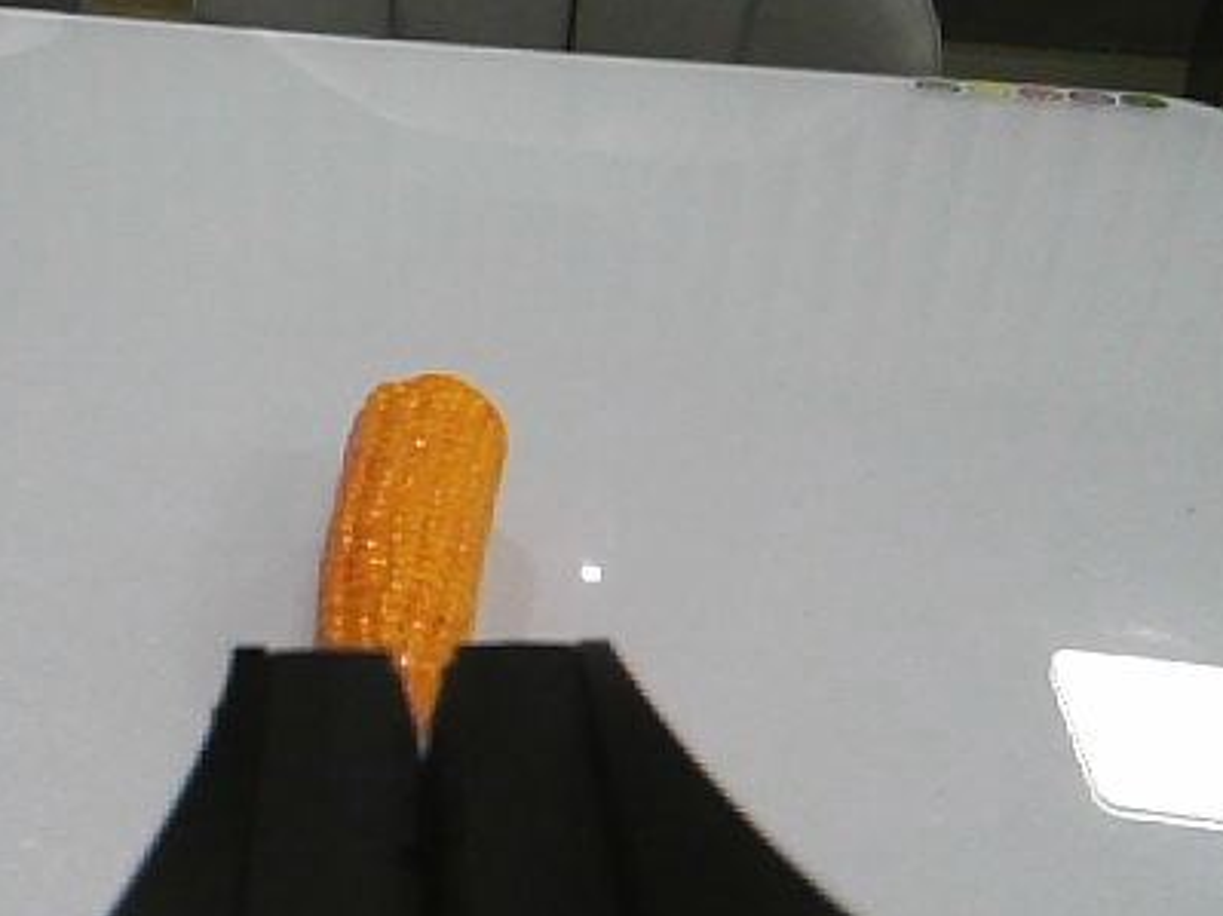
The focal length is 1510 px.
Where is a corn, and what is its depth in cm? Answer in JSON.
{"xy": [427, 439], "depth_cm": 41.2}
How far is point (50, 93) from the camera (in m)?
0.772
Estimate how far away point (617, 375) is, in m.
0.536
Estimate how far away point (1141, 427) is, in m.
0.524
